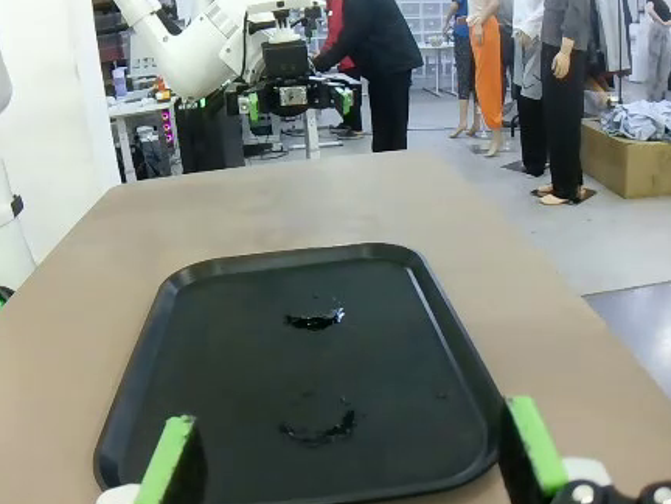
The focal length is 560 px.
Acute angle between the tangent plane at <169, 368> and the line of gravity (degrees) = 89
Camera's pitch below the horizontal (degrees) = 24
